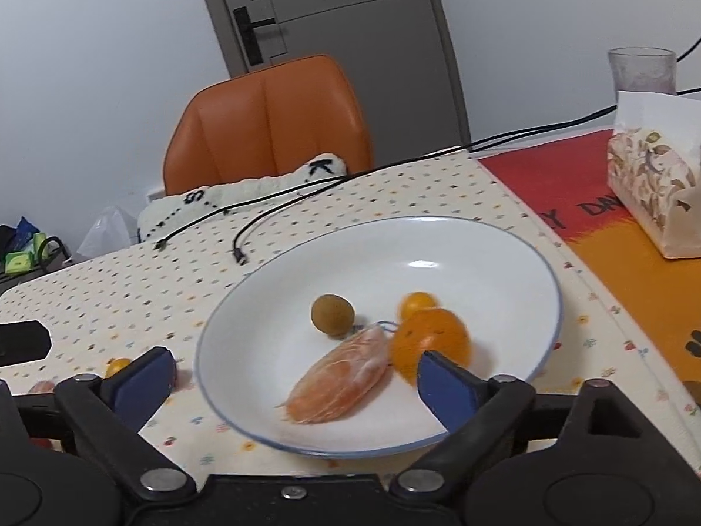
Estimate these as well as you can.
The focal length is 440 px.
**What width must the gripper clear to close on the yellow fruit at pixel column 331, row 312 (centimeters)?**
2.9

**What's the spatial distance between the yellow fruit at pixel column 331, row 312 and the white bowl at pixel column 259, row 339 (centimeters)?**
5.0

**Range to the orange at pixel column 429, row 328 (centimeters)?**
20.3

